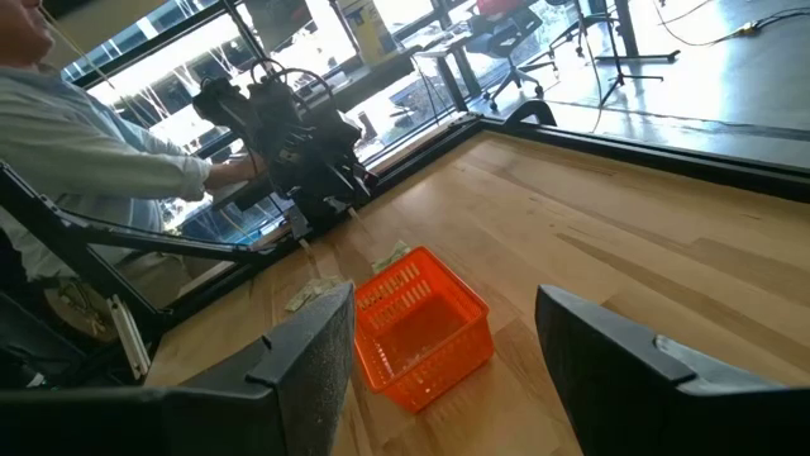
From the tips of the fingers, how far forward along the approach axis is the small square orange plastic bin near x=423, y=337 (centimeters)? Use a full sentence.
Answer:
Projected onto the approach axis, the distance from the fingertips to the small square orange plastic bin near x=423, y=337 comes to 25.9 centimeters.
